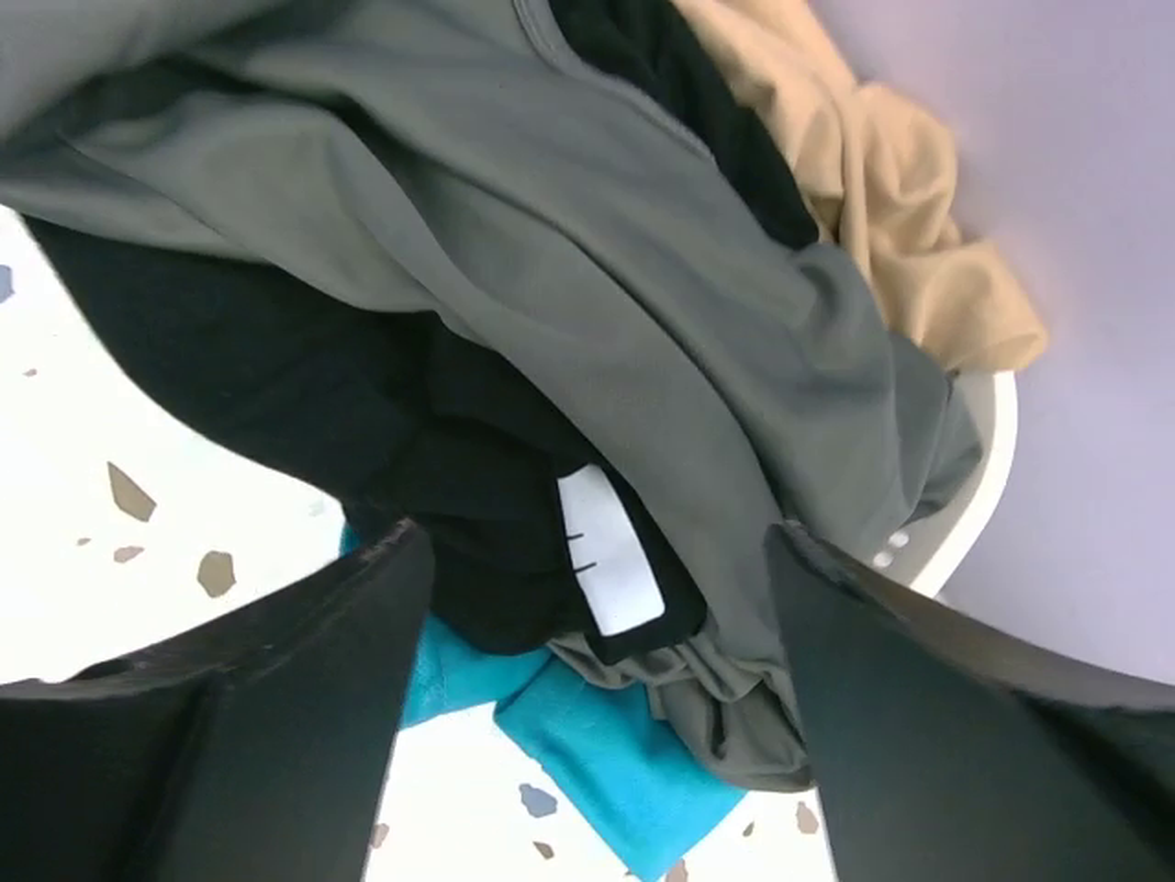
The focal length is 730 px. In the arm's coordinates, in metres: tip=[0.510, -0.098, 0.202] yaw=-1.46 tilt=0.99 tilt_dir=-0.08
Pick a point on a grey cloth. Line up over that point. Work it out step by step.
Grey cloth: pixel (423, 155)
Going straight down, the gripper lands at: (543, 532)
Error right in the image: about -0.036 m
Error up in the image: about 0.098 m
Image right, in the arm's axes = (cos(yaw), sin(yaw)) = (cos(-1.46), sin(-1.46)) = (0.111, -0.994)
Image up, in the arm's axes = (-sin(yaw), cos(yaw)) = (0.994, 0.111)
Move = error right * image right + error up * image up = -0.036 * (0.111, -0.994) + 0.098 * (0.994, 0.111) = (0.093, 0.047) m
Goal = tip + move = (0.510, -0.098) + (0.093, 0.047) = (0.603, -0.051) m
Length of the move = sqrt(0.093^2 + 0.047^2) = 0.104 m
Lined up before the move (within 0.02 m)? 0.104 >= 0.02, so no
